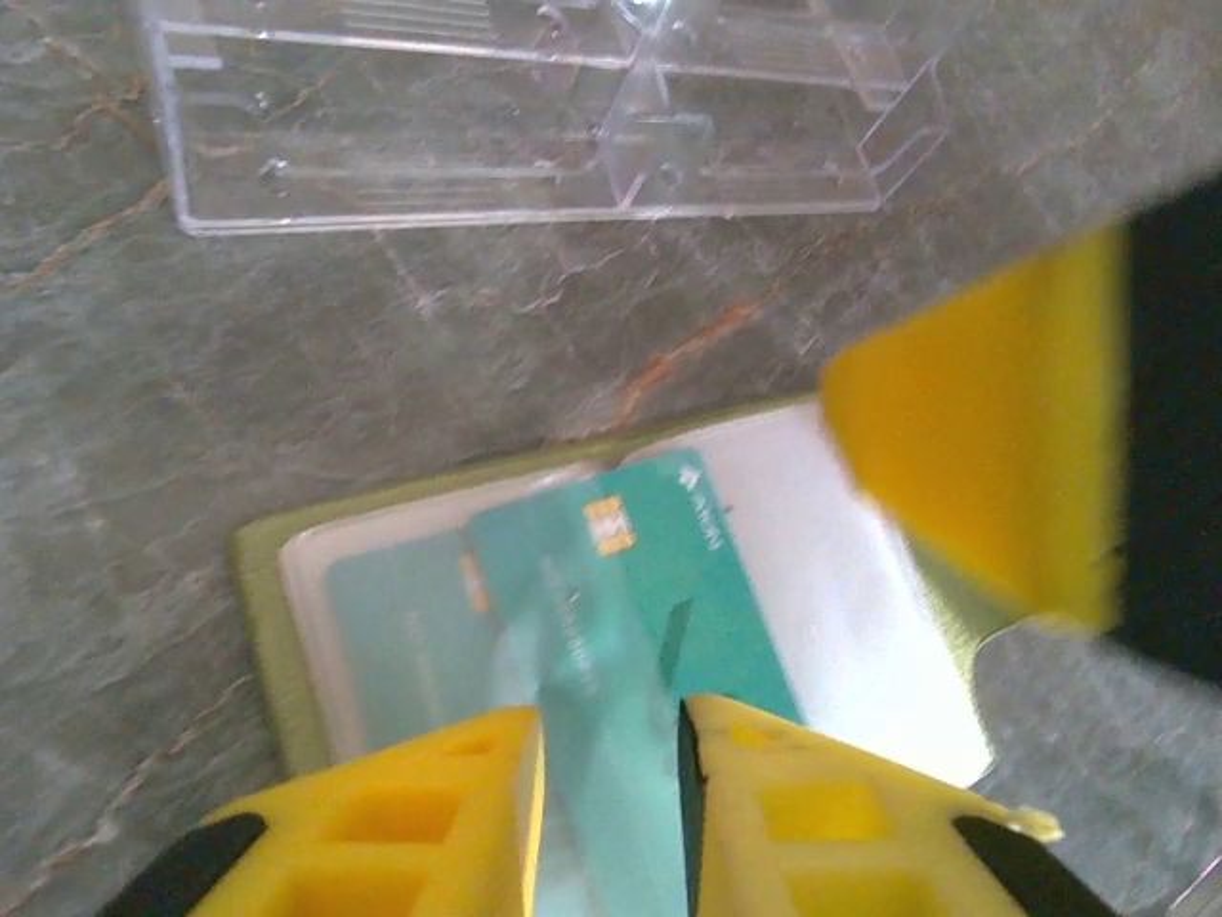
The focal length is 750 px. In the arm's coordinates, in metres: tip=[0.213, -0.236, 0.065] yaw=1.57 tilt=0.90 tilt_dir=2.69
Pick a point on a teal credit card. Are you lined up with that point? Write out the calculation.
Teal credit card: pixel (621, 602)
Where the gripper would land if it went straight down: (474, 733)
Error right in the picture ≈ 0.026 m
Error up in the picture ≈ 0.024 m
Picture right, in the arm's axes = (cos(yaw), sin(yaw)) = (cos(1.57), sin(1.57)) = (0.001, 1.000)
Picture up, in the arm's axes = (-sin(yaw), cos(yaw)) = (-1.000, 0.001)
Move = error right · picture right + error up · picture up = 0.026 · (0.001, 1.000) + 0.024 · (-1.000, 0.001) = (-0.024, 0.026) m
Target = tip + move = (0.213, -0.236) + (-0.024, 0.026) = (0.189, -0.210) m
Distance to move = √((-0.024)² + 0.026²) = 0.035 m
Lined up (within 0.02 m)? 0.035 ≥ 0.02, so no
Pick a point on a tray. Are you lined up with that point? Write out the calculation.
Tray: pixel (478, 182)
Where the gripper would land if it went straight down: (474, 733)
Error right in the picture ≈ -0.006 m
Error up in the picture ≈ 0.120 m
Picture right, in the arm's axes = (cos(yaw), sin(yaw)) = (cos(1.57), sin(1.57)) = (0.001, 1.000)
Picture up, in the arm's axes = (-sin(yaw), cos(yaw)) = (-1.000, 0.001)
Move = error right · picture right + error up · picture up = -0.006 · (0.001, 1.000) + 0.120 · (-1.000, 0.001) = (-0.120, -0.006) m
Target = tip + move = (0.213, -0.236) + (-0.120, -0.006) = (0.093, -0.242) m
Distance to move = √((-0.120)² + (-0.006)²) = 0.120 m
Lined up (within 0.02 m)? 0.120 ≥ 0.02, so no
